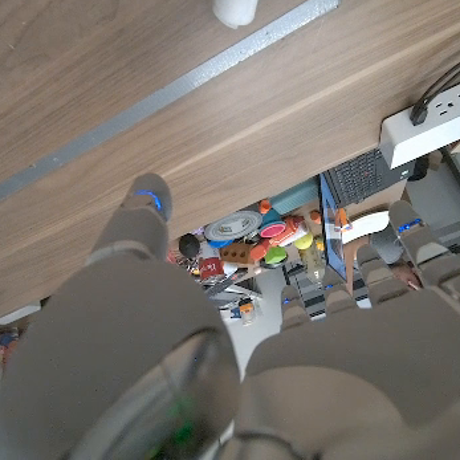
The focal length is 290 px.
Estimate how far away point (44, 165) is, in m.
0.323
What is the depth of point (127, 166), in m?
0.363
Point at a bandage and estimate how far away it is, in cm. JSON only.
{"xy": [236, 3], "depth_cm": 20.7}
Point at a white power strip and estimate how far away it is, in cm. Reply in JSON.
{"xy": [440, 115], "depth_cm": 40.7}
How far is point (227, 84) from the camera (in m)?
0.303
